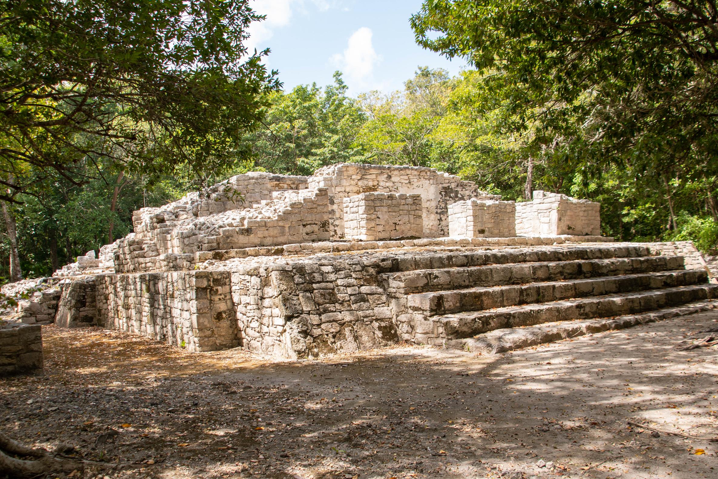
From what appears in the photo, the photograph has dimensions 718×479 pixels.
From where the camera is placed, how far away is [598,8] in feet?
19.9

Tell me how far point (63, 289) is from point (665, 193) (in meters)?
18.9

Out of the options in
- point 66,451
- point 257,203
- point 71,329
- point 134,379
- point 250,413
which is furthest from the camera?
point 257,203

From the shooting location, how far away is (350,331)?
6.93 metres

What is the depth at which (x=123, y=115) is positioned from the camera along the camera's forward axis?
17.5 feet

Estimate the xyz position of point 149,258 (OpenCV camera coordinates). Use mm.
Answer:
(-5610, 508, 13392)

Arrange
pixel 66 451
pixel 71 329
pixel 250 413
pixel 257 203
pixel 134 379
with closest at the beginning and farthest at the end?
pixel 66 451 → pixel 250 413 → pixel 134 379 → pixel 71 329 → pixel 257 203

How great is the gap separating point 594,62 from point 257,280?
5678 millimetres

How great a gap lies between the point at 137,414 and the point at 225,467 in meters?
1.43

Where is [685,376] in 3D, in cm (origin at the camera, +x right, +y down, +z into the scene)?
(313, 132, 472)

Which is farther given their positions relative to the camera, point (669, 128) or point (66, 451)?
point (669, 128)

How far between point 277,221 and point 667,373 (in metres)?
8.47

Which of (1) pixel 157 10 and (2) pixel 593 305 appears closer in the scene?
(1) pixel 157 10

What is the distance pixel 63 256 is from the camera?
30.1 m

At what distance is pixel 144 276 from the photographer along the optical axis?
1060cm

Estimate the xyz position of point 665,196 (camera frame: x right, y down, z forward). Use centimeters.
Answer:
(969, -134, 1573)

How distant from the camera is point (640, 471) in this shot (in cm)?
282

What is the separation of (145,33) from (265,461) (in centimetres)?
376

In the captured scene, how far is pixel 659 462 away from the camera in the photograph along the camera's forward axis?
115 inches

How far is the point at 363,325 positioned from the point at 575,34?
4720mm

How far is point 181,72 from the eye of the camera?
5210 mm

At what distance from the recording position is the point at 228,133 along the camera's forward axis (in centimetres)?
576

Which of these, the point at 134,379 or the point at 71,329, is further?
the point at 71,329
